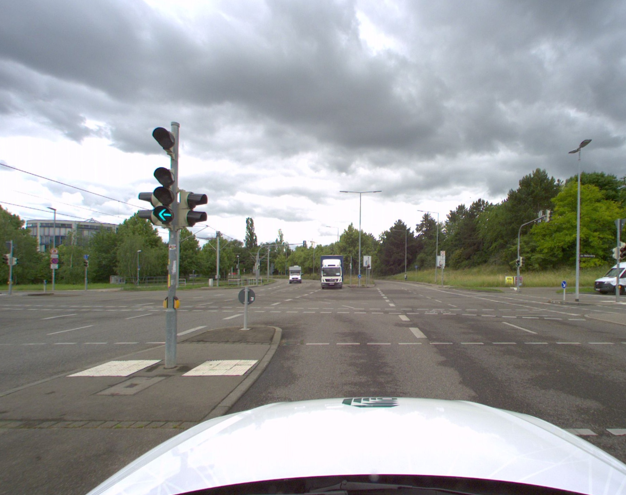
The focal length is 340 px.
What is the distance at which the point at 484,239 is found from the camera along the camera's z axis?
184 feet

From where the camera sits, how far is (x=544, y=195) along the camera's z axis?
43.9m

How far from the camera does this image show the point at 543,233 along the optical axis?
137 ft

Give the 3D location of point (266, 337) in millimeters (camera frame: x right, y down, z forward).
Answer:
(-994, 2039, 7843)

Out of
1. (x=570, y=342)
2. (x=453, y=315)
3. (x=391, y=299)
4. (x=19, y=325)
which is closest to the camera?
(x=570, y=342)

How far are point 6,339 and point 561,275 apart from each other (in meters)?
46.3

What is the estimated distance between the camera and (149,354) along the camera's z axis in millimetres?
6675

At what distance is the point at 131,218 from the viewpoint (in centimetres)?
6564

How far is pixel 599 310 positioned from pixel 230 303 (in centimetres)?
1752

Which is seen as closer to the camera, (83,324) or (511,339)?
(511,339)

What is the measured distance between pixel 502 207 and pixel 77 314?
62.6 metres

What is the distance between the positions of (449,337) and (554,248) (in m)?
42.8

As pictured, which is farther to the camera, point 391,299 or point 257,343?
point 391,299

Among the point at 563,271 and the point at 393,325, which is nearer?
the point at 393,325

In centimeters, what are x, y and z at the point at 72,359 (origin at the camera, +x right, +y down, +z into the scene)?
(-424, 203, 673)

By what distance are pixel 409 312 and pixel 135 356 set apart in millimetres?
9442

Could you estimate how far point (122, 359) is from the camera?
21.2 feet

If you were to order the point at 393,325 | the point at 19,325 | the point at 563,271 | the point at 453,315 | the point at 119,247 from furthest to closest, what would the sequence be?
the point at 119,247
the point at 563,271
the point at 19,325
the point at 453,315
the point at 393,325

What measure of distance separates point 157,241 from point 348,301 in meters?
55.1

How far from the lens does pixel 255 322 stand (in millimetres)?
10884

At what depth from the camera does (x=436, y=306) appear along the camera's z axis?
1491 centimetres

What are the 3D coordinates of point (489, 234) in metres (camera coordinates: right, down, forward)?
(29.90, -2.24, 53.11)

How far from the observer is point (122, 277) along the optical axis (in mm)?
52416
